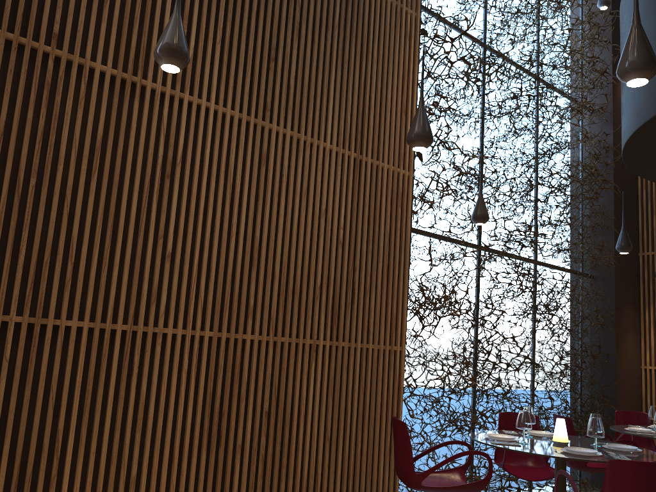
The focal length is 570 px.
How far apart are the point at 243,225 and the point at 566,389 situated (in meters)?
5.97

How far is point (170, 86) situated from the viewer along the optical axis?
460cm

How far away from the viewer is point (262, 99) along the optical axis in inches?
203

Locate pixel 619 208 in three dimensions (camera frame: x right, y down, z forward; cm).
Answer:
(489, -88, 951)

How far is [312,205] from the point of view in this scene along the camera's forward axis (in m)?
5.40

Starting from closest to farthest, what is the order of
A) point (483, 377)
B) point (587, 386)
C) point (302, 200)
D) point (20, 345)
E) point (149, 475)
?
point (20, 345)
point (149, 475)
point (302, 200)
point (483, 377)
point (587, 386)

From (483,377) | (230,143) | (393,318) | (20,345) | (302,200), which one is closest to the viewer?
(20,345)

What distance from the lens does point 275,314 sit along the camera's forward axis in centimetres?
505

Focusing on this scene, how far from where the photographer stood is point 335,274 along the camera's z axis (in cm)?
558

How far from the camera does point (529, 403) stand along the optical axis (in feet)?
24.7

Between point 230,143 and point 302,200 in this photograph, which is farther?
point 302,200

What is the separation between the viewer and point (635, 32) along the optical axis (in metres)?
2.94

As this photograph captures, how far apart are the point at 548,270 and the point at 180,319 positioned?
6255 millimetres

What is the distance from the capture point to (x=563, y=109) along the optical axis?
8.64 m

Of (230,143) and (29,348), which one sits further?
(230,143)

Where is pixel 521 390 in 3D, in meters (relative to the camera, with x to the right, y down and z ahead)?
(2.74, 1.83, 8.05)

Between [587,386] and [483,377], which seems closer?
[483,377]

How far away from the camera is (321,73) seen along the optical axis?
5609 mm

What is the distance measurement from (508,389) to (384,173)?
3329mm

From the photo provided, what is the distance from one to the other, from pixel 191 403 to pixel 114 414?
0.59 metres

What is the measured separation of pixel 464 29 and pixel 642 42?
17.9ft

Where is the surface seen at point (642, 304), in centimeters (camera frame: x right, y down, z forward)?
(534, 74, 964)

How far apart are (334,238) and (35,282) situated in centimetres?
266
